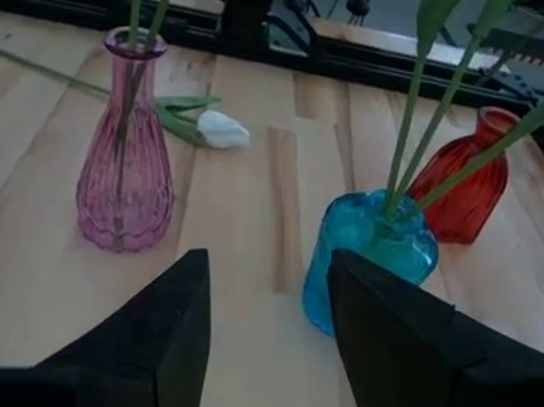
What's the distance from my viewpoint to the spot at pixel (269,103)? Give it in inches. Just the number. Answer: 20.1
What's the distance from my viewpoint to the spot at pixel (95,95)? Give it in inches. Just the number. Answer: 17.7
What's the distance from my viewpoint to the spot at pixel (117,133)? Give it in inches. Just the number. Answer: 11.3
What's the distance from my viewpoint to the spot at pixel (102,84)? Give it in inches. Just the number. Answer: 18.3
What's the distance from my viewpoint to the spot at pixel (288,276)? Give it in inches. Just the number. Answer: 13.8
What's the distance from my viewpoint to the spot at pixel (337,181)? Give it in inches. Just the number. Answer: 17.4
